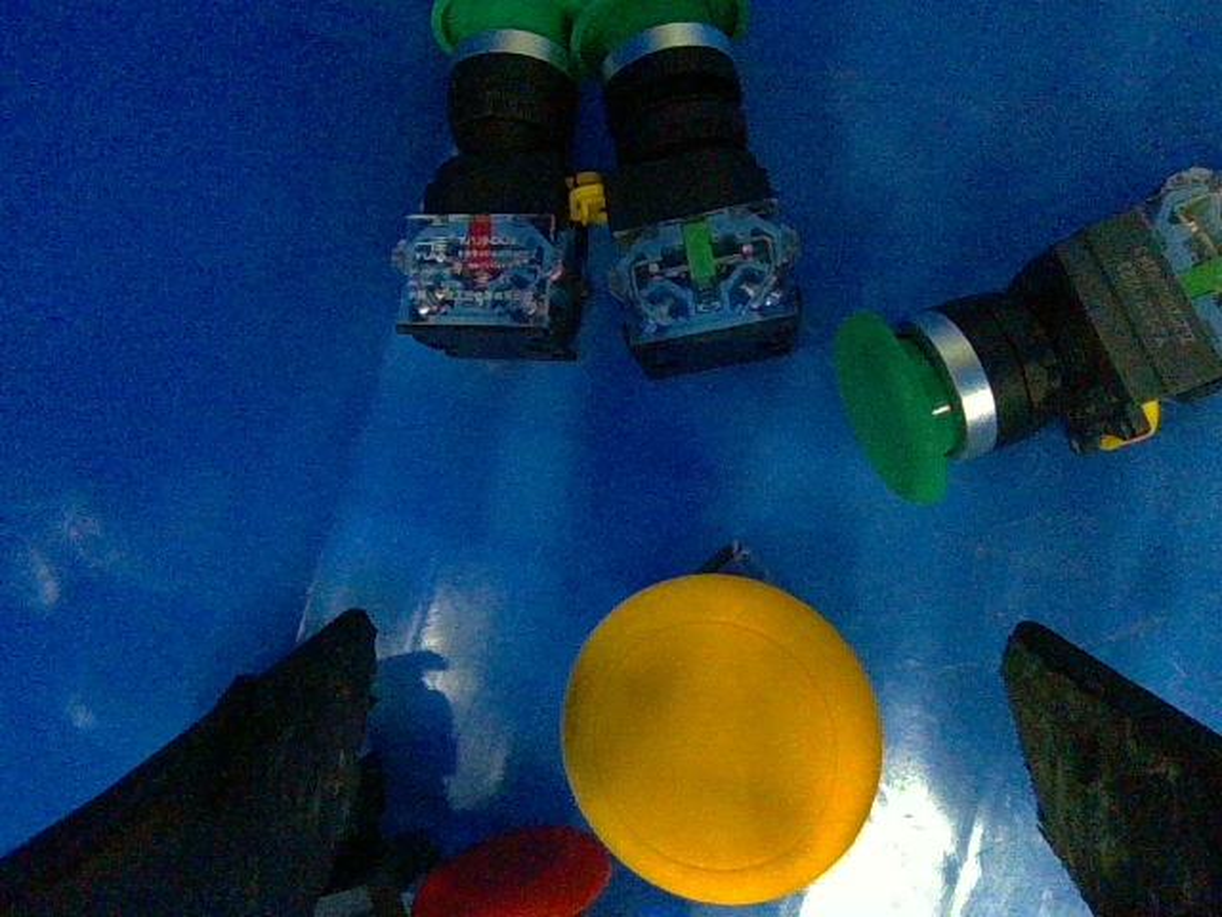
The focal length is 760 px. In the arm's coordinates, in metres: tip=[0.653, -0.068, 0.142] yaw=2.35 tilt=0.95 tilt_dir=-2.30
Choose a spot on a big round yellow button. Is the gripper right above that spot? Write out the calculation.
Big round yellow button: pixel (722, 744)
Where the gripper would land: (677, 626)
Error right in the picture ~ 0.004 m
Error up in the picture ~ -0.016 m
Picture right, in the arm's axes = (cos(yaw), sin(yaw)) = (cos(2.35), sin(2.35)) = (-0.703, 0.711)
Picture up, in the arm's axes = (-sin(yaw), cos(yaw)) = (-0.711, -0.703)
Move = error right * picture right + error up * picture up = 0.004 * (-0.703, 0.711) + (-0.016) * (-0.711, -0.703) = (0.009, 0.014) m
New position = tip + move = (0.653, -0.068) + (0.009, 0.014) = (0.662, -0.054) m
Distance to move = sqrt(0.009**2 + 0.014**2) = 0.017 m
Lined up (within 0.02 m)? 0.017 < 0.02, so yes
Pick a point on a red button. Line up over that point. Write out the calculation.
Red button: pixel (514, 875)
Where the gripper would land: (677, 626)
Error right in the picture ~ -0.029 m
Error up in the picture ~ -0.034 m
Picture right, in the arm's axes = (cos(yaw), sin(yaw)) = (cos(2.35), sin(2.35)) = (-0.703, 0.711)
Picture up, in the arm's axes = (-sin(yaw), cos(yaw)) = (-0.711, -0.703)
Move = error right * picture right + error up * picture up = -0.029 * (-0.703, 0.711) + (-0.034) * (-0.711, -0.703) = (0.045, 0.003) m
New position = tip + move = (0.653, -0.068) + (0.045, 0.003) = (0.698, -0.065) m
Distance to move = sqrt(0.045**2 + 0.003**2) = 0.045 m
Lined up to begin with (within 0.02 m)? 0.045 >= 0.02, so no
